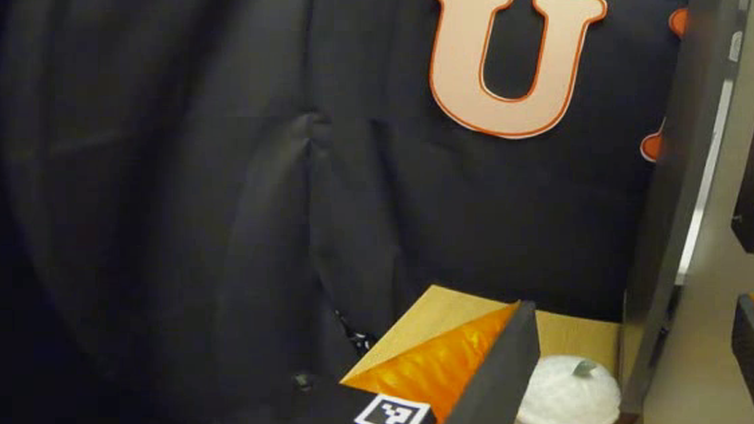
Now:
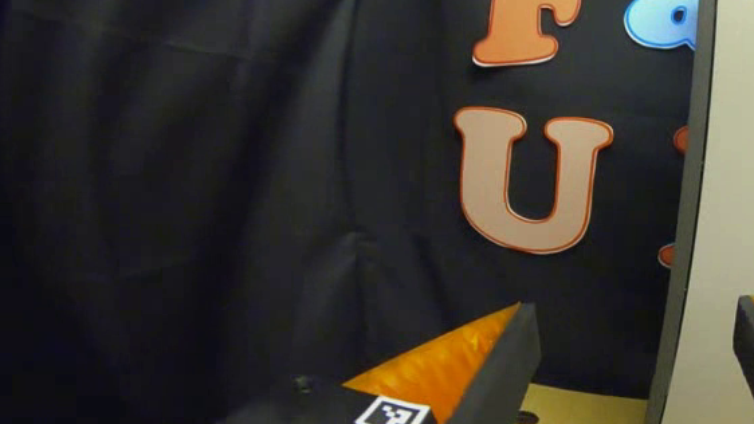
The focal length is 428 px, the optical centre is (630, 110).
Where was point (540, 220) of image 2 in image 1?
[515, 100]
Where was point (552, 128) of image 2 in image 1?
out of view
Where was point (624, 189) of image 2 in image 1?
[611, 69]
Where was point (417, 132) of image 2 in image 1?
[392, 5]
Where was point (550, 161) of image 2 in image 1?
[535, 34]
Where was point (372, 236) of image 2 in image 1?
[329, 119]
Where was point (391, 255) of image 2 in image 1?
[347, 142]
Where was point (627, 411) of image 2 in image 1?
[602, 328]
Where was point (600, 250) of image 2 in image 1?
[577, 134]
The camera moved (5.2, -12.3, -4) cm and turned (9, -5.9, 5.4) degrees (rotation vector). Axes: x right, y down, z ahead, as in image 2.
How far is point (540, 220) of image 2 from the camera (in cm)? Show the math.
In image 1: (515, 100)
Lens distortion: too large to triangulate
Depth by eye ~ 79.6 cm
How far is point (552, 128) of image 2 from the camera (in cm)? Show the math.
In image 1: out of view, so can't triangulate
Depth by eye ~ 80.6 cm
